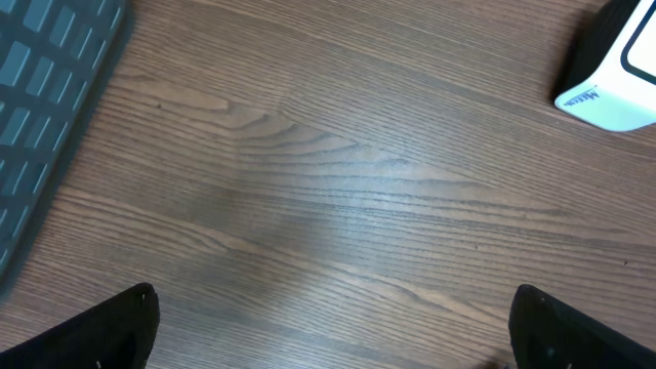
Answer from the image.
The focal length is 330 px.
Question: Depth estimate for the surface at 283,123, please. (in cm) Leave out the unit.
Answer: 32.9

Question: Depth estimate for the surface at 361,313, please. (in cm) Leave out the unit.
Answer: 33.0

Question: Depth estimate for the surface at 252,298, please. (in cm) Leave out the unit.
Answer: 32.1

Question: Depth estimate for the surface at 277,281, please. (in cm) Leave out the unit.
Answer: 32.4

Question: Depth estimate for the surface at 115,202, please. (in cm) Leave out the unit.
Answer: 31.2

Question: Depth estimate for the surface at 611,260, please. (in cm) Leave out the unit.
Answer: 35.7

